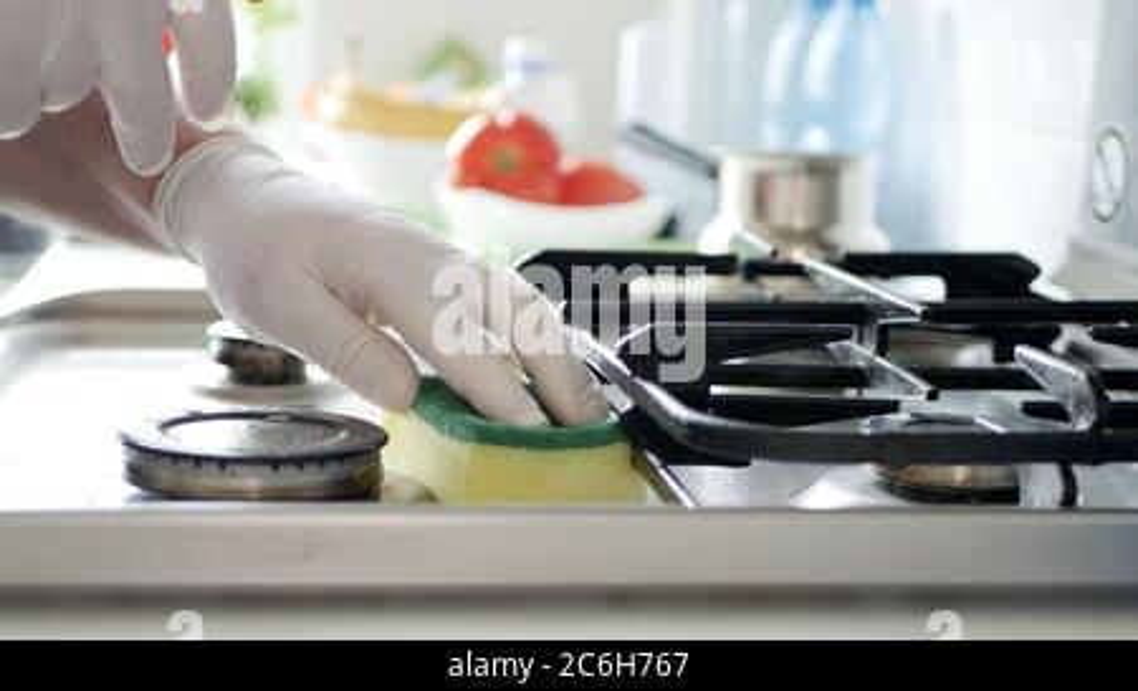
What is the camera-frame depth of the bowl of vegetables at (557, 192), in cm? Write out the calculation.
Opposite edges: (461, 126), (649, 243)
True size parallel to the image plane ≈ 14.8 cm
Size in the image = √((649 - 461)² + (243 - 126)²) = 221 px
Focal length ≈ 2600 px
Depth = focal length · true size / size in the image = 2600 · 14.8 / 221 = 174.1 cm
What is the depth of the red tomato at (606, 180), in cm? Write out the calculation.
Opposite edges: (558, 190), (645, 190)
True size parallel to the image plane ≈ 6.0 cm
Size in the image = 645 - 558 = 87 px
Depth = focal length · true size / size in the image = 2600 · 6.0 / 87 = 179.3 cm
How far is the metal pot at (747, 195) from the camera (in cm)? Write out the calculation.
Opposite edges: (620, 137), (877, 176)
True size parallel to the image plane ≈ 15.1 cm
Size in the image = √((877 - 620)² + (176 - 137)²) = 260 px
Depth = focal length · true size / size in the image = 2600 · 15.1 / 260 = 151.0 cm
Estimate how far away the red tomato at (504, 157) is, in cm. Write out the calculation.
Opposite edges: (446, 157), (562, 157)
True size parallel to the image plane ≈ 7.9 cm
Size in the image = 562 - 446 = 116 px
Depth = focal length · true size / size in the image = 2600 · 7.9 / 116 = 177.1 cm
